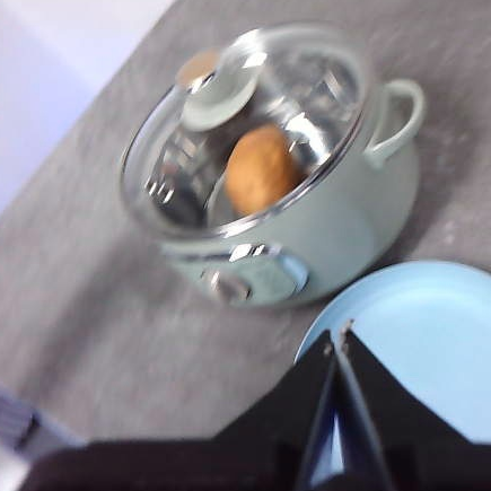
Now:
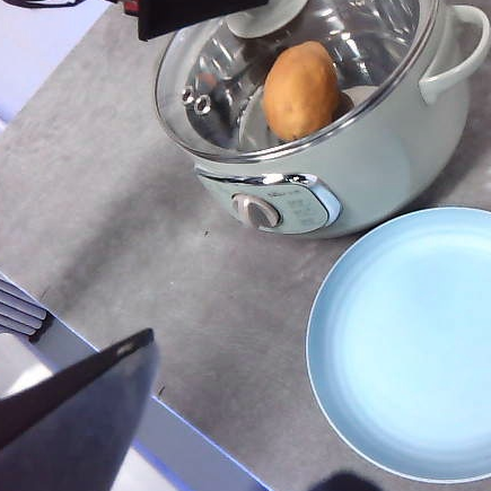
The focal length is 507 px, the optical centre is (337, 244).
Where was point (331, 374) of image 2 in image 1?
hidden
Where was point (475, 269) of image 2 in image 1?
[445, 320]
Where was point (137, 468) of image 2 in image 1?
out of view
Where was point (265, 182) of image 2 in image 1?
[232, 257]
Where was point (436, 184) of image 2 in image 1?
[398, 243]
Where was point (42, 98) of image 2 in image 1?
[19, 204]
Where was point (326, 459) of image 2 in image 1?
out of view
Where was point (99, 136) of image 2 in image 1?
[75, 233]
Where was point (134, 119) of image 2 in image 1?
[109, 213]
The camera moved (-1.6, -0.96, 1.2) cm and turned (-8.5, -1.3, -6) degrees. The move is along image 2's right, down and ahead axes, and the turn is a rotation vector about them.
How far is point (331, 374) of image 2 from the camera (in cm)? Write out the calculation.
Same point in image 1: hidden, so can't triangulate
Estimated depth ≈ 39.1 cm
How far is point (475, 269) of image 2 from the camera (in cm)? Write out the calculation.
Same point in image 1: (445, 320)
Lens distortion: small
Without the rotation = (445, 320) rotated by (8.5, 1.3, 6) degrees = (451, 256)
Shift in x = 451 − 475 = -24 px
Pixels from centre = 451 − 337 = 114 px
Depth = (focal length × move right − pixels from centre × move ahead) / shift = (507 × (-1.6) − 114 × 1.2) / (-24) = (-811.2 − 136.8) / (-24) = -948 / (-24) = 39.5 cm
